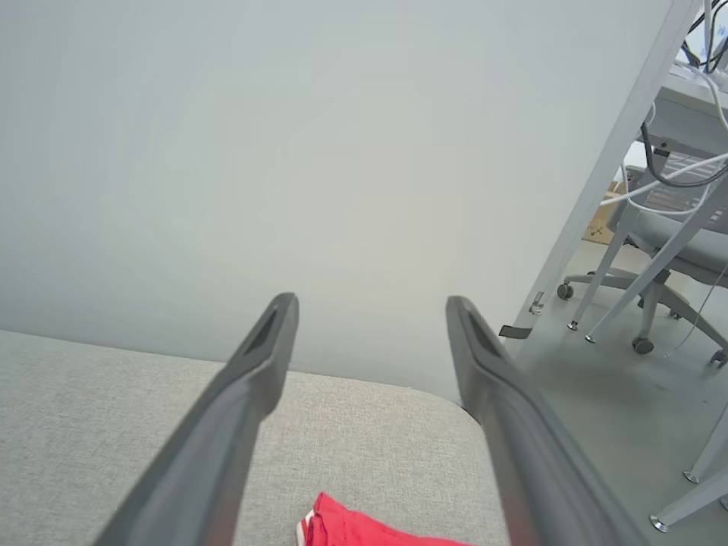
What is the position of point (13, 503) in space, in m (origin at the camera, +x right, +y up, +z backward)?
(-0.233, -0.153, -0.230)

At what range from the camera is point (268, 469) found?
30.6 centimetres

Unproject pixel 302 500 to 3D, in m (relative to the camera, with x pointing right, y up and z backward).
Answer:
(-0.049, -0.179, -0.290)

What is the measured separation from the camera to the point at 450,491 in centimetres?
34.0

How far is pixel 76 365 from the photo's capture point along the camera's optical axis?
1.149ft

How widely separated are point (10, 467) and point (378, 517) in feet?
0.895

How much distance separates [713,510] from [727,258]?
711mm

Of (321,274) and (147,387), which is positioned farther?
(321,274)

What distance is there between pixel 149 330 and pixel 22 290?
168 mm

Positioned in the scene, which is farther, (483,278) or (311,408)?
(483,278)

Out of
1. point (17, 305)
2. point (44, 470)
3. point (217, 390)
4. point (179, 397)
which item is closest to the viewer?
point (217, 390)

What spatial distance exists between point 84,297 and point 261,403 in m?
0.534

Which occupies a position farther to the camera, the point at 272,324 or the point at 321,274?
the point at 321,274

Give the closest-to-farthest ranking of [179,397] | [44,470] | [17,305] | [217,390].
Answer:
1. [217,390]
2. [44,470]
3. [179,397]
4. [17,305]

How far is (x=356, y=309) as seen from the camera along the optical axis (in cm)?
52.9

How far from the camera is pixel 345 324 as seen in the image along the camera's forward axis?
21.23 inches

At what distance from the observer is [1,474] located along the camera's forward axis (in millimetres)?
243

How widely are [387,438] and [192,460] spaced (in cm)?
34.2

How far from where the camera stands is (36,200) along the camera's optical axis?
431 mm

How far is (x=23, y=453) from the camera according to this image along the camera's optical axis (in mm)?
260

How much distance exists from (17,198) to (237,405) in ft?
1.768

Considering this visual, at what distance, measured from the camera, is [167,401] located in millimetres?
339

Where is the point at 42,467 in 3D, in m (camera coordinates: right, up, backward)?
(-0.232, -0.141, -0.255)
